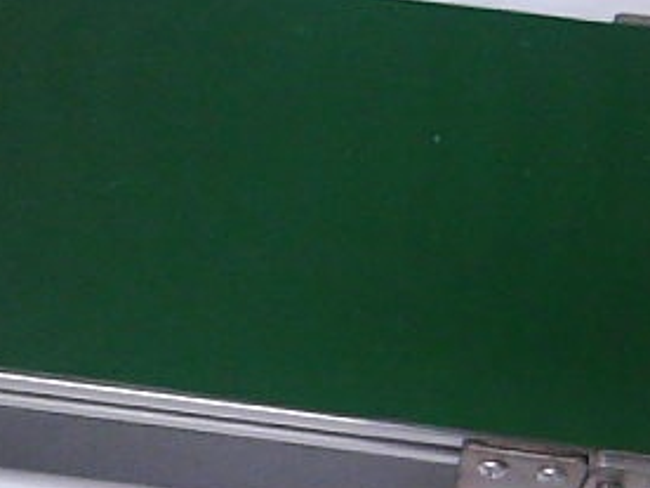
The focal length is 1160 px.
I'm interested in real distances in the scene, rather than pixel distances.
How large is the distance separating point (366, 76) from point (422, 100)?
0.064 ft

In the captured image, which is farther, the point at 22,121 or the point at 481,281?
the point at 22,121

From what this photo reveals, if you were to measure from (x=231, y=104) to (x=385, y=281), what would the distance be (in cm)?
7.7

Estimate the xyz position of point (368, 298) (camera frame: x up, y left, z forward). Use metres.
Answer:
(-0.015, -0.012, 0.321)

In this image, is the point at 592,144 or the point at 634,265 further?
the point at 592,144

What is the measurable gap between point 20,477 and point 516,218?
175 mm

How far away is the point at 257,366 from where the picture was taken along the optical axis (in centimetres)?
31.0

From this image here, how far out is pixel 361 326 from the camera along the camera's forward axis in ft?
1.036

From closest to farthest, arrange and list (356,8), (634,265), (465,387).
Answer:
(465,387) < (634,265) < (356,8)

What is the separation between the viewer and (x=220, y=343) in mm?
314

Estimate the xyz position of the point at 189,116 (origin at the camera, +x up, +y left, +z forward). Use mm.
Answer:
(38, 41, 356)

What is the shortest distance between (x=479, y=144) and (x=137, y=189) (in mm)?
102

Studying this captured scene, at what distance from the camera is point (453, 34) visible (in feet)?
1.223

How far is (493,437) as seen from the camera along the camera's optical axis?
0.978 ft

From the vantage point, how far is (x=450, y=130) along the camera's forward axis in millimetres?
352

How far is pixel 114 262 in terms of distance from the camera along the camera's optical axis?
1.076 feet

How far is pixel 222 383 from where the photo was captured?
12.09 inches

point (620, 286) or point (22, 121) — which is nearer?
point (620, 286)

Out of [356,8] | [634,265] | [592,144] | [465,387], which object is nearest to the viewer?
[465,387]

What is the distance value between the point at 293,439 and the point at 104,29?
0.149 metres

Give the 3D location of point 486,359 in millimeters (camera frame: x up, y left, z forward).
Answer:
(-31, -44, 310)

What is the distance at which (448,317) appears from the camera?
31.7cm

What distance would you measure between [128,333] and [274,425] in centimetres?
4.7
